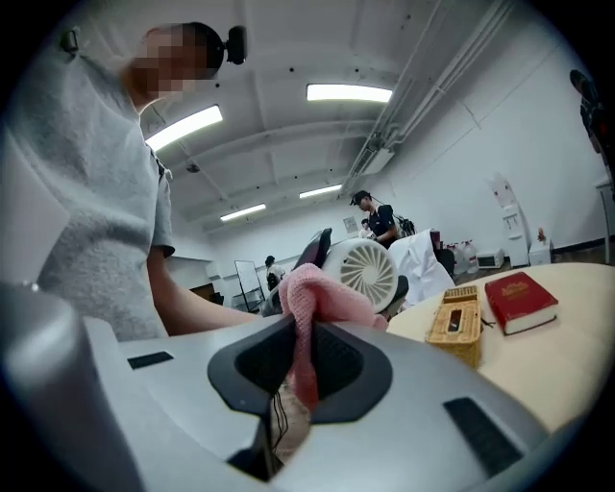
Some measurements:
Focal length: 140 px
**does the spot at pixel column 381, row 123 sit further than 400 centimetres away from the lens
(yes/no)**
No

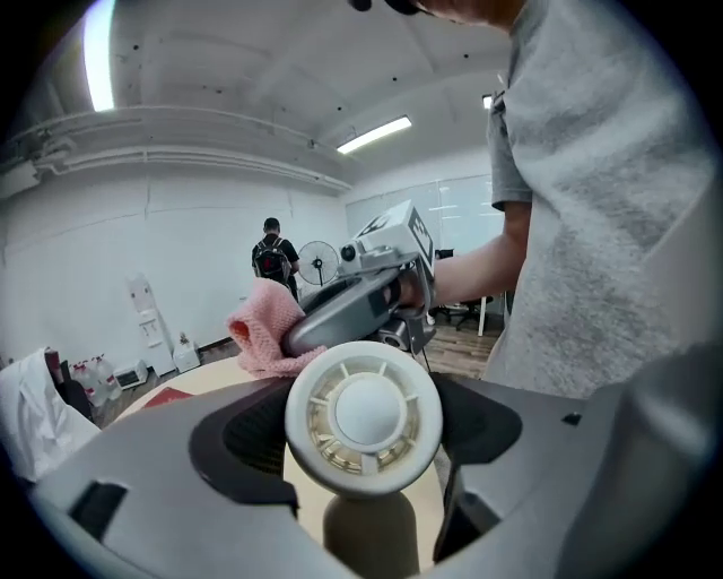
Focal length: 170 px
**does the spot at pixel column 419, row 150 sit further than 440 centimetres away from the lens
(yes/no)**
No

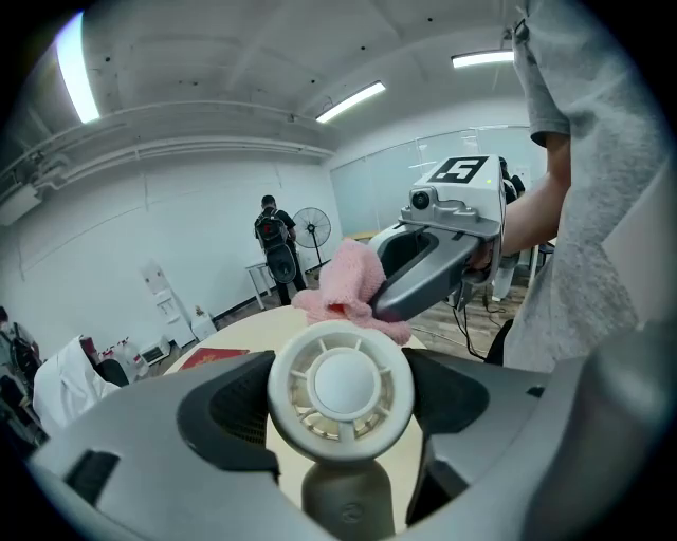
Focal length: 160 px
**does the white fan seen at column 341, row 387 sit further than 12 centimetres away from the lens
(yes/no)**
No

